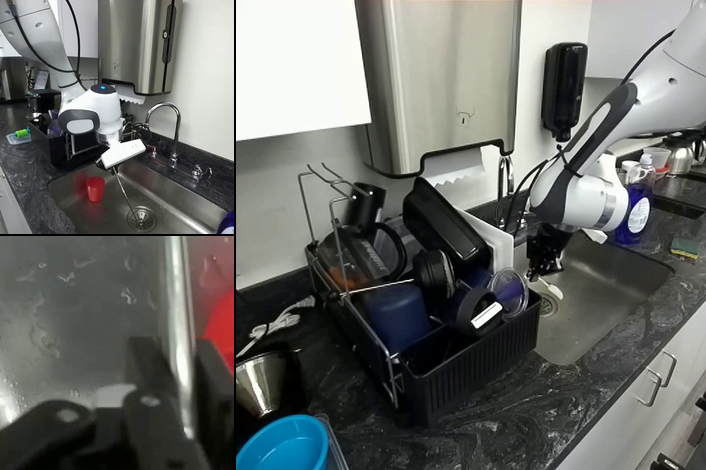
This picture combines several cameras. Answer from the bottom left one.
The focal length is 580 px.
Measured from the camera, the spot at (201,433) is 15 cm away.
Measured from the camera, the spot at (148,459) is 10 cm away.
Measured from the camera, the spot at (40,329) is 38 cm away.
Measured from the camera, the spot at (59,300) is 36 cm away.
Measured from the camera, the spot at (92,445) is 12 cm away.
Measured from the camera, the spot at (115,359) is 38 cm away.
